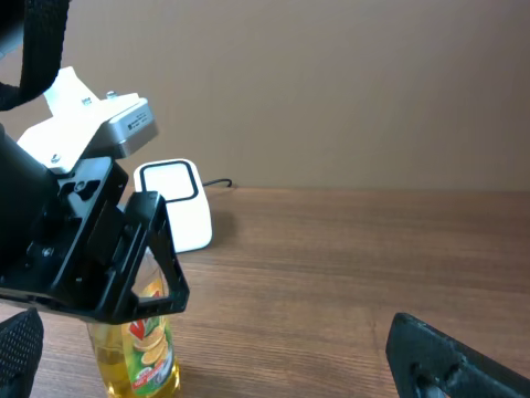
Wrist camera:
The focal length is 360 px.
Relative to the end effector, the bottle @ (134, 348) falls on the left.
The forward distance from the fingertips along the tool axis to the bottle @ (134, 348) is 11 cm.
